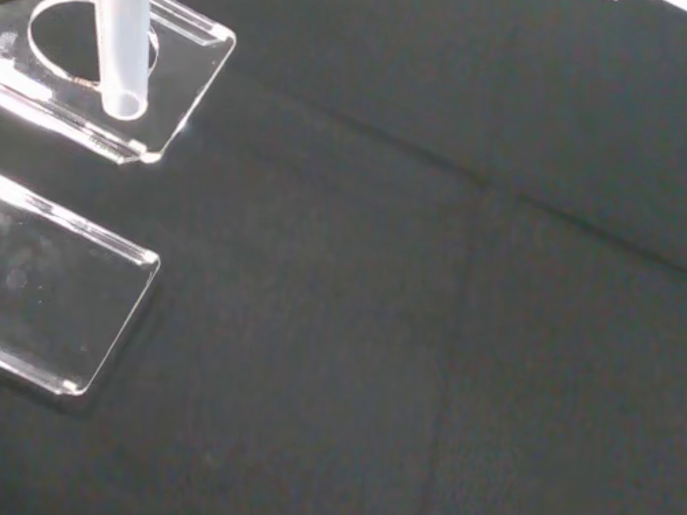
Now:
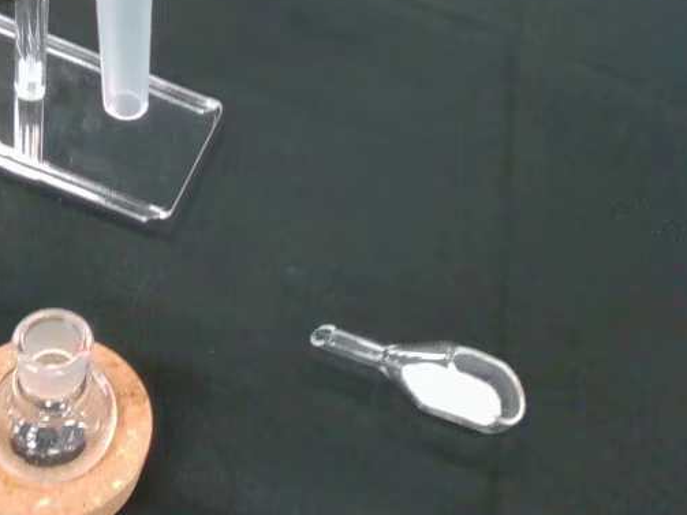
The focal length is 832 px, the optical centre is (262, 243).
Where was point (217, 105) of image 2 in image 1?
[156, 259]
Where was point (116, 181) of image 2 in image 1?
[34, 346]
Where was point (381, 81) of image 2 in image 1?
[333, 229]
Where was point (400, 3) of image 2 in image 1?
[366, 137]
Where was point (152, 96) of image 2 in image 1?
[90, 242]
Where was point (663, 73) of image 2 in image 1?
[631, 226]
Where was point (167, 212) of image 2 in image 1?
[83, 386]
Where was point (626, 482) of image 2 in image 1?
out of view
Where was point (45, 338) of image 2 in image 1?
out of view
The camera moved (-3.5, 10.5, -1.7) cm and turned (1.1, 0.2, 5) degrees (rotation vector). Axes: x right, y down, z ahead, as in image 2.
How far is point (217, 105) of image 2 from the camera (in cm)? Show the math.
Match in image 1: (156, 259)
Lens distortion: small
Without the rotation = (156, 259) rotated by (-1.1, -0.2, -5) degrees = (155, 284)
Shift in y = 284 - 105 = 179 px
Pixels from centre = 284 - 243 = 41 px
Depth = (focal length × move down - pixels from centre × move ahead) / shift = (832 × 10.5 - 41 × (-1.7)) / 179 = (8736 - (-69.7)) / 179 = 8805.7 / 179 = 49.2 cm
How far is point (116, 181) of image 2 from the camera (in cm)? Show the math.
Match in image 1: (34, 346)
Lens distortion: small
Without the rotation = (34, 346) rotated by (-1.1, -0.2, -5) degrees = (41, 382)
Shift in y = 382 - 181 = 201 px
Pixels from centre = 382 - 243 = 139 px
Depth = (focal length × move down - pixels from centre × move ahead) / shift = (832 × 10.5 - 139 × (-1.7)) / 201 = (8736 - (-236.3)) / 201 = 8972.3 / 201 = 44.6 cm
